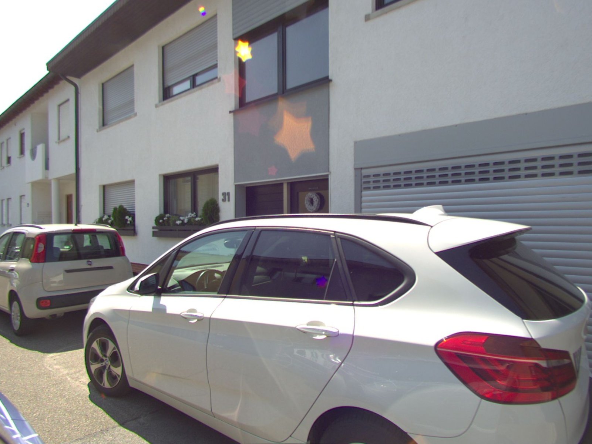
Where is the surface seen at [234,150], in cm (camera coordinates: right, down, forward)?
(-109, -123, 653)

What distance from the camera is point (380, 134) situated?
4.68 metres

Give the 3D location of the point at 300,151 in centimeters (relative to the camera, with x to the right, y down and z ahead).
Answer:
(7, -103, 554)

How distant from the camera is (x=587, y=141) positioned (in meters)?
3.39

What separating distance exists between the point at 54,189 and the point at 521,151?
17553mm

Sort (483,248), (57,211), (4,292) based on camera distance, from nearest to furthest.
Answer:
(483,248), (4,292), (57,211)

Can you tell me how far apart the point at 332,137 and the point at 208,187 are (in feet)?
12.2

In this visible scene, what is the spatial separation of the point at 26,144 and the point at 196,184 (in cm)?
1249

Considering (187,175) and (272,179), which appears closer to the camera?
(272,179)

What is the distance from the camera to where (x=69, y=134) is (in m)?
12.2

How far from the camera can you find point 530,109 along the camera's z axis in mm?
3648

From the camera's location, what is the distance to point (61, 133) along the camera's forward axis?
12806 mm

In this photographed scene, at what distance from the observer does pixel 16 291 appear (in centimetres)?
538

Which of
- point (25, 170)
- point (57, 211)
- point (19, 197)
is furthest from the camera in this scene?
point (19, 197)

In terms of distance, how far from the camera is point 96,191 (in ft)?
34.6

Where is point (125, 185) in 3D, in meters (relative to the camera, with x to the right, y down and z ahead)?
(-4.45, -0.92, 9.64)

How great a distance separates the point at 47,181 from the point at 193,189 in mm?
10091

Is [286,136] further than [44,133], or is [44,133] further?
[44,133]

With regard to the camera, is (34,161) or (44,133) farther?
(44,133)

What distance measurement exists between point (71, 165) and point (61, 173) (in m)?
0.99

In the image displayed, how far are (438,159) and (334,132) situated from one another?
154 cm

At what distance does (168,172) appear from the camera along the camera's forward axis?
8.06 m

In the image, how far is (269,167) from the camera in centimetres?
596
